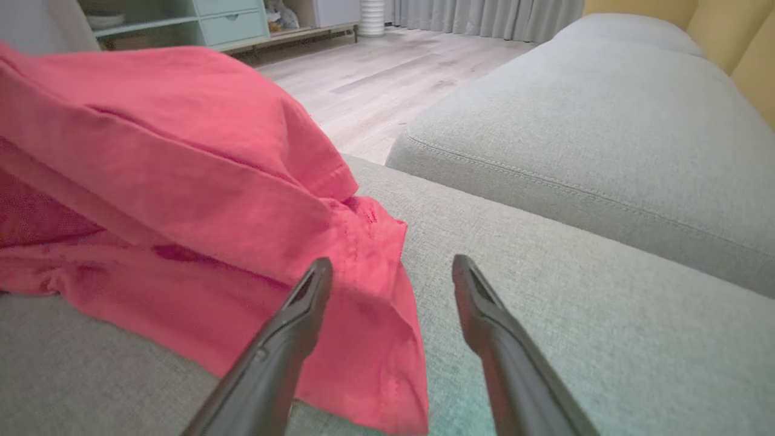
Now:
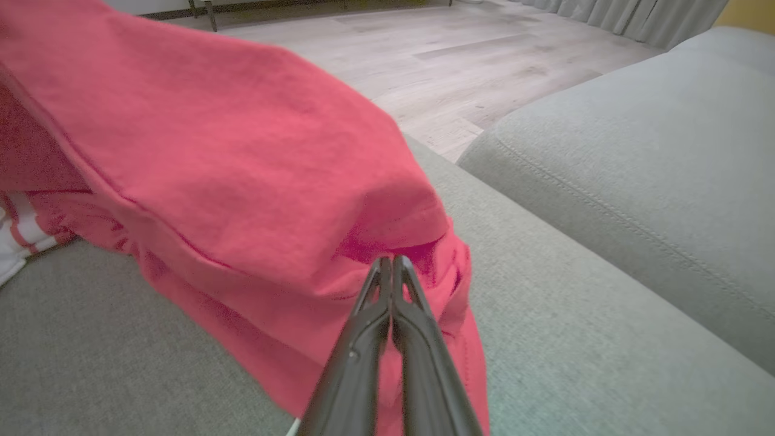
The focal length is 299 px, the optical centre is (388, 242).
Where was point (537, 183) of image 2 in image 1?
[453, 165]
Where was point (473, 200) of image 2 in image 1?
[390, 183]
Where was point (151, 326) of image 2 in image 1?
[84, 349]
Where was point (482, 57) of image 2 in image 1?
[395, 81]
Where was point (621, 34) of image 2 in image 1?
[511, 38]
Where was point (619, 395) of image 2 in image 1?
[537, 298]
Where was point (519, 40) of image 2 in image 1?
[424, 60]
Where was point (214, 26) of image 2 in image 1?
hidden
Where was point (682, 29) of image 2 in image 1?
[560, 24]
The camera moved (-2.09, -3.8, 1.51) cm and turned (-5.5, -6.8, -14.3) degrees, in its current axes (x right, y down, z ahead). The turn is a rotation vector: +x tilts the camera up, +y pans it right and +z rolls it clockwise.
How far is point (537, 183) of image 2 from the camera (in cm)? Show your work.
Same point in image 1: (453, 165)
Lens distortion: small
Corrected for the turn = (453, 165) rotated by (5.5, 6.8, 14.3) degrees = (516, 155)
Disparity in y = 155 - 183 = -28 px
Pixels from centre = 155 - 242 = -87 px
Depth = (focal length × move down - pixels from centre × move ahead) / disparity = (299 × (-3.8) - (-87) × 1.51) / (-28) = (-1136.2 - (-131.37)) / (-28) = -1004.83 / (-28) = 35.9 cm
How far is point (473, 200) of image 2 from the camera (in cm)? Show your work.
Same point in image 1: (390, 183)
Lens distortion: small
Corrected for the turn = (390, 183) rotated by (5.5, 6.8, 14.3) degrees = (445, 159)
Disparity in y = 159 - 200 = -41 px
Pixels from centre = 159 - 242 = -83 px
Depth = (focal length × move down - pixels from centre × move ahead) / disparity = (299 × (-3.8) - (-83) × 1.51) / (-41) = (-1136.2 - (-125.33)) / (-41) = -1010.87 / (-41) = 24.7 cm
